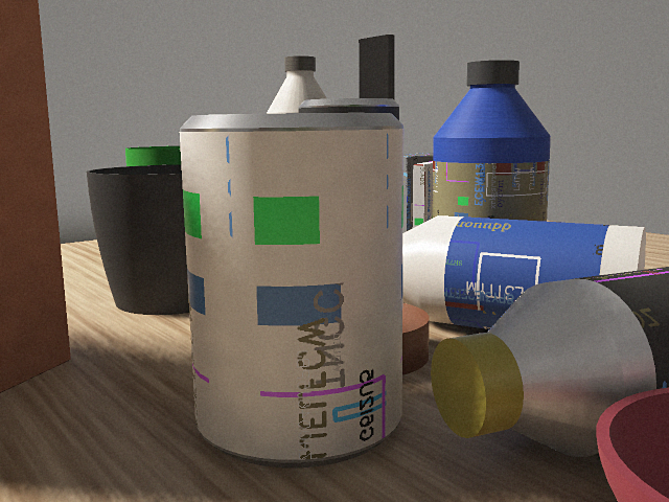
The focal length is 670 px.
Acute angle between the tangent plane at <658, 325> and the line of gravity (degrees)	40
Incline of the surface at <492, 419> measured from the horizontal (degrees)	69
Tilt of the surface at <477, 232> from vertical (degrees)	57
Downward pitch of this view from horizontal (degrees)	11
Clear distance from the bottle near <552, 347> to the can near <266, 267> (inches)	0.5
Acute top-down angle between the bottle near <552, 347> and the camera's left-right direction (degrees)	23
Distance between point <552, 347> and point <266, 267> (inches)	3.4
